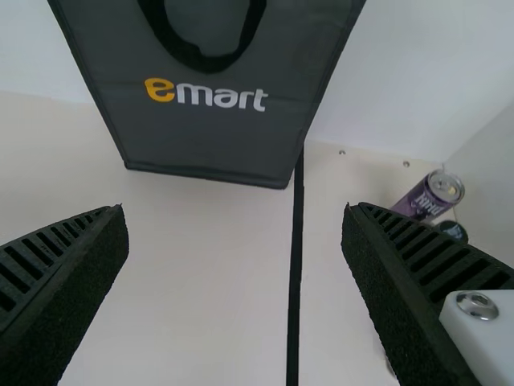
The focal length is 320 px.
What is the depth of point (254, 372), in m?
0.428
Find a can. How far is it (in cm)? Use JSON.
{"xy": [430, 196], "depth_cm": 44.1}
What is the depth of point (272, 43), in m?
0.328
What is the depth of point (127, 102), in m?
0.409
